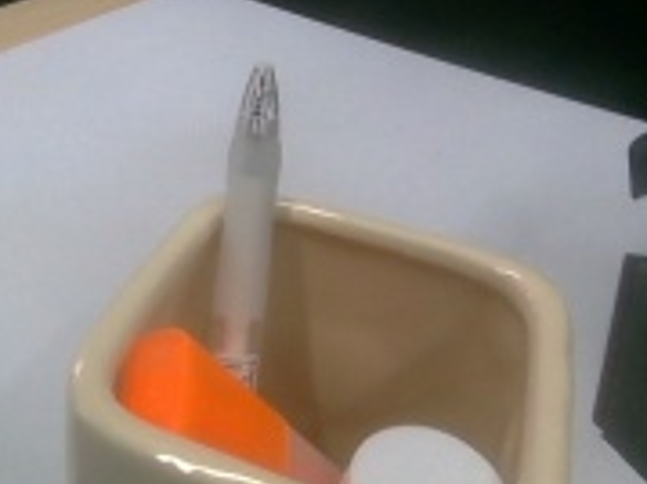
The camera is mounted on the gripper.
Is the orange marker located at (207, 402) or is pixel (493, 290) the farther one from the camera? pixel (493, 290)
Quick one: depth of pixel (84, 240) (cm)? 32.9 centimetres
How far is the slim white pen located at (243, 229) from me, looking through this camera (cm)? 16.9 centimetres
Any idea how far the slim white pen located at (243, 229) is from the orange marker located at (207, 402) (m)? 0.046 metres
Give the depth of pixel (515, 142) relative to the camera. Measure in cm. 47.4 centimetres
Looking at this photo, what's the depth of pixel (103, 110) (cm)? 42.2 centimetres
